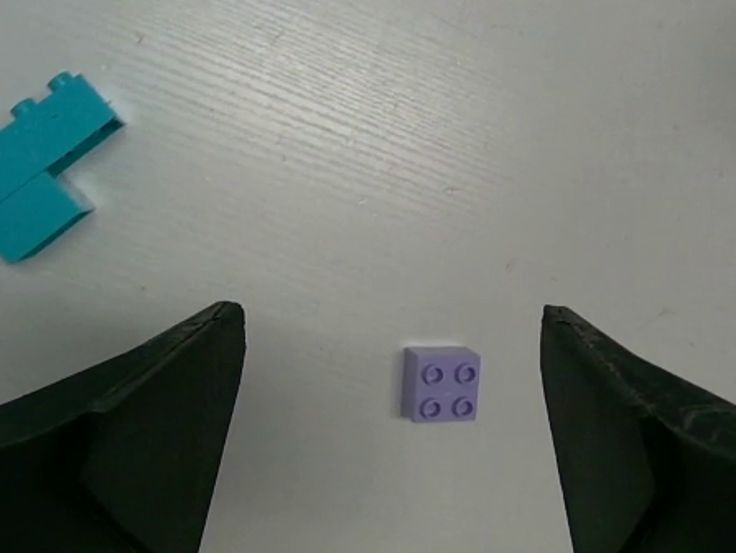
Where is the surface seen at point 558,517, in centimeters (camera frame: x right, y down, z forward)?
(10.3, 13.0, 34.7)

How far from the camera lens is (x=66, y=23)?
26.1 centimetres

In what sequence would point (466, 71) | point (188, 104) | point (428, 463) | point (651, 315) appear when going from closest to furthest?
point (188, 104), point (466, 71), point (428, 463), point (651, 315)

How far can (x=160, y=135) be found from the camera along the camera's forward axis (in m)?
0.275

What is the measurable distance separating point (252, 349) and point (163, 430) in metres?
0.189

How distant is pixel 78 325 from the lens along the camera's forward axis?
10.90 inches

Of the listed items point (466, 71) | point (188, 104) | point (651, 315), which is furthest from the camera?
point (651, 315)

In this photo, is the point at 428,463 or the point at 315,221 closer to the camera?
the point at 315,221

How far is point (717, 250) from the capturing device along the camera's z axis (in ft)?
1.155

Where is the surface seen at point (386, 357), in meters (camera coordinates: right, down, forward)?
(0.009, 0.039, 0.311)

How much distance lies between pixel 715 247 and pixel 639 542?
1.038 ft

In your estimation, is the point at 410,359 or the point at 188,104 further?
the point at 410,359

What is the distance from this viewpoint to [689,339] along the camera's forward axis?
354 mm

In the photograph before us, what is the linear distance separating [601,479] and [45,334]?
0.242 meters

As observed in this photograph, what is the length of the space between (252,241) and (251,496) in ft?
0.384

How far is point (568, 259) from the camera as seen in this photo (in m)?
0.329

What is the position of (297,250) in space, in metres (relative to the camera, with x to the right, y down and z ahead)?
(-0.031, -0.012, 0.295)

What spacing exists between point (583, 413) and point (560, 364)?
0.018m

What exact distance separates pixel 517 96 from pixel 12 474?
28.8 cm

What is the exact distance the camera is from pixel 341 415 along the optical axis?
0.309 meters

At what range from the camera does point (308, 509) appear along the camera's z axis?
1.022 ft

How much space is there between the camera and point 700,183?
344 millimetres

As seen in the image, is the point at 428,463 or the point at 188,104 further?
the point at 428,463
